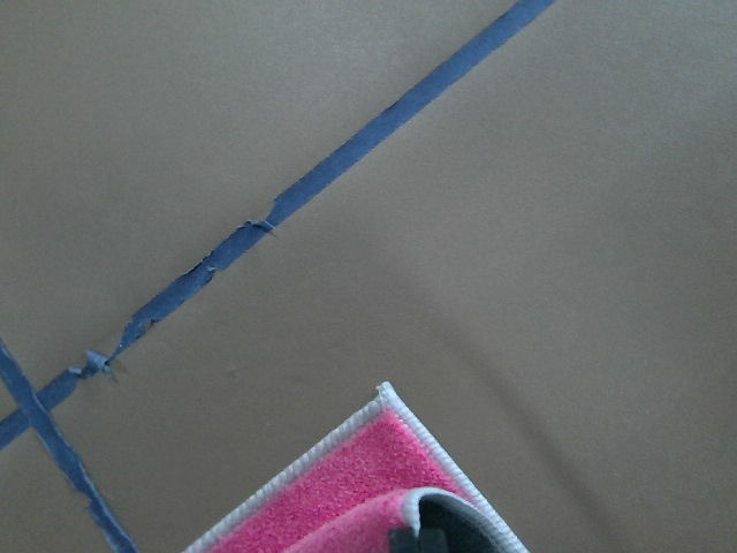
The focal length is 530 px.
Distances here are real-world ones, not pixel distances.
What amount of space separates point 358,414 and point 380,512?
43 millimetres

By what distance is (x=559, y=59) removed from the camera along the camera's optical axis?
0.733ft

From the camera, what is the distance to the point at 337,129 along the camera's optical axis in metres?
0.231

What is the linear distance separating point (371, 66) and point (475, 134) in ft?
0.178

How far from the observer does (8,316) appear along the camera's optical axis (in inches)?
9.40

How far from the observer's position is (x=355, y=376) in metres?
0.220

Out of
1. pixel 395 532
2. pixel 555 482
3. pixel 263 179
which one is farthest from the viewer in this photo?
pixel 263 179

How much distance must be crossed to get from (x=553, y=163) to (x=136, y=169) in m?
0.181

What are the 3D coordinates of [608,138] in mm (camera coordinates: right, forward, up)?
(98, 219, 56)

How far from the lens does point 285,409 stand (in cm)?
22.2

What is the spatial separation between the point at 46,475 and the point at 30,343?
0.058m

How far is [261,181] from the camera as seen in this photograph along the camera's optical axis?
232 mm

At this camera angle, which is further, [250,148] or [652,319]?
[250,148]

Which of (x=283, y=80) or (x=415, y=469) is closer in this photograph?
(x=415, y=469)

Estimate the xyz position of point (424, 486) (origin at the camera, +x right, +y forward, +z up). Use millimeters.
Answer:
(22, 212, -84)

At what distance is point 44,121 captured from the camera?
9.67 inches

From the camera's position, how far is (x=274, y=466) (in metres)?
0.220

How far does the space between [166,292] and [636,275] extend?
19.6cm

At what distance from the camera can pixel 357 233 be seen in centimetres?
22.6

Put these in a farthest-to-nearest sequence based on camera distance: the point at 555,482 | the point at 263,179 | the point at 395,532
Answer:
the point at 263,179 > the point at 555,482 > the point at 395,532

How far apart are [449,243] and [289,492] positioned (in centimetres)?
12.1

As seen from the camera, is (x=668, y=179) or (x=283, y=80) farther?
(x=283, y=80)

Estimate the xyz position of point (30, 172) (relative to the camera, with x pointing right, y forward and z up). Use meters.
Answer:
(-0.156, 0.244, 0.047)
